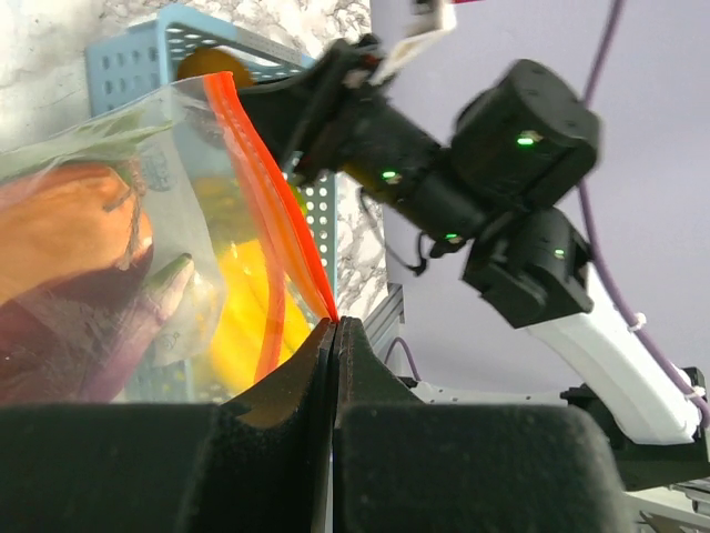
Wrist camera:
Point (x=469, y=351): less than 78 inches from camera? yes
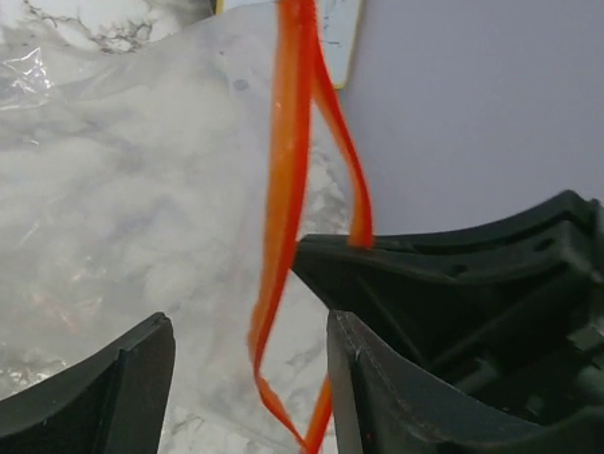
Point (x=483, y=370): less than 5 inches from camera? no
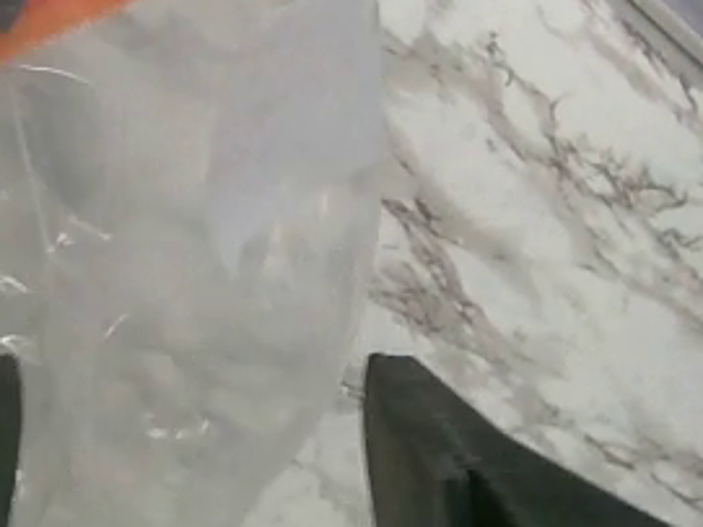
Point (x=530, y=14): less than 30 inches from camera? yes
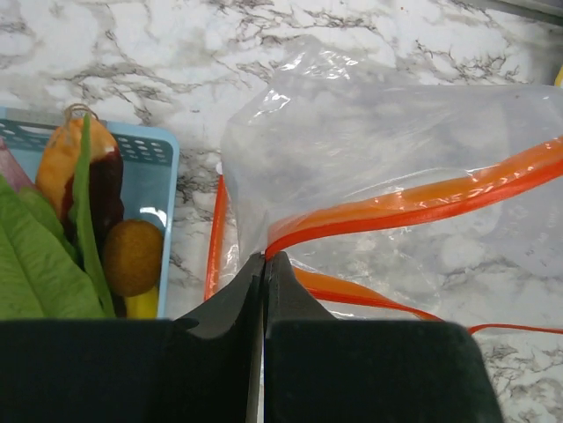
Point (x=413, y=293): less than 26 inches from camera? yes
